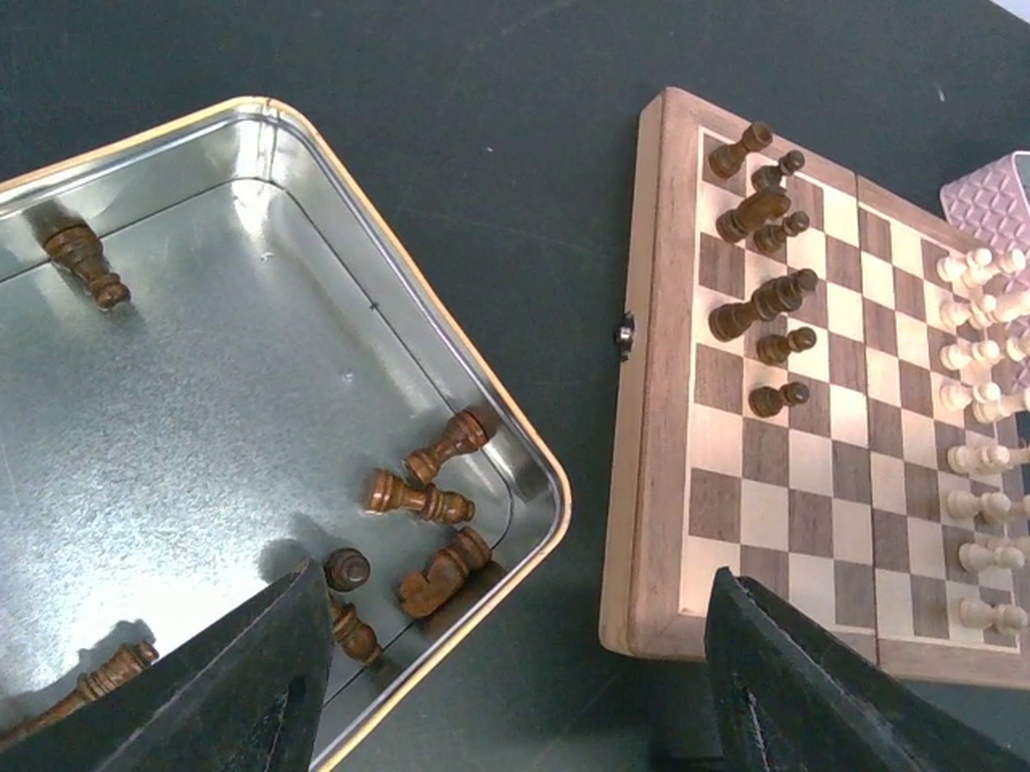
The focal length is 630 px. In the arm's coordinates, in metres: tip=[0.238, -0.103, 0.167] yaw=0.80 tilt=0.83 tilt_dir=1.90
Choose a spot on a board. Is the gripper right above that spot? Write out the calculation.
Board: pixel (816, 499)
Going straight down, the gripper lands at: (346, 585)
Error right in the picture: about 0.228 m
Error up in the picture: about 0.040 m
Picture right, in the arm's axes = (cos(yaw), sin(yaw)) = (cos(0.80), sin(0.80)) = (0.697, 0.717)
Picture up, in the arm's axes = (-sin(yaw), cos(yaw)) = (-0.717, 0.697)
Move = error right * picture right + error up * picture up = 0.228 * (0.697, 0.717) + 0.040 * (-0.717, 0.697) = (0.130, 0.191) m
Goal = tip + move = (0.238, -0.103) + (0.130, 0.191) = (0.368, 0.088) m
Length of the move = sqrt(0.130^2 + 0.191^2) = 0.231 m
Lined up (within 0.02 m)? 0.231 >= 0.02, so no
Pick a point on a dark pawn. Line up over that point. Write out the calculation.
Dark pawn: pixel (766, 401)
Going straight down, the gripper lands at: (346, 585)
Error right in the picture: about 0.191 m
Error up in the picture: about 0.083 m
Picture right, in the arm's axes = (cos(yaw), sin(yaw)) = (cos(0.80), sin(0.80)) = (0.697, 0.717)
Picture up, in the arm's axes = (-sin(yaw), cos(yaw)) = (-0.717, 0.697)
Move = error right * picture right + error up * picture up = 0.191 * (0.697, 0.717) + 0.083 * (-0.717, 0.697) = (0.074, 0.195) m
Goal = tip + move = (0.238, -0.103) + (0.074, 0.195) = (0.312, 0.092) m
Length of the move = sqrt(0.074^2 + 0.195^2) = 0.209 m
Already lined up (within 0.02 m)? 0.209 >= 0.02, so no
